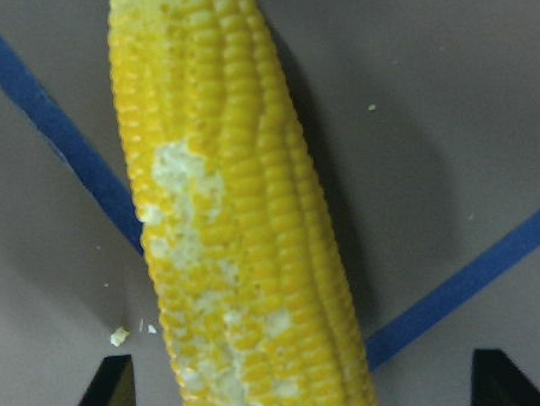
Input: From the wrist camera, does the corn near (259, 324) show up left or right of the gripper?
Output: left
